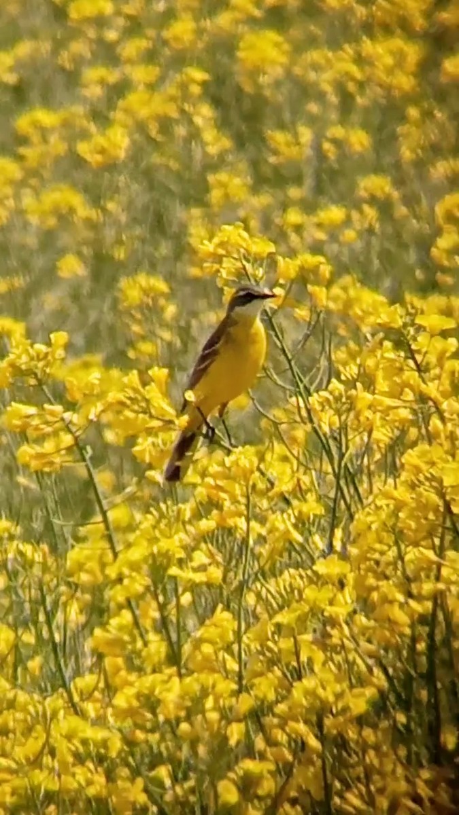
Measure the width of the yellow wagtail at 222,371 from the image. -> ~4 cm
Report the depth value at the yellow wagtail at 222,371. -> ~165 cm
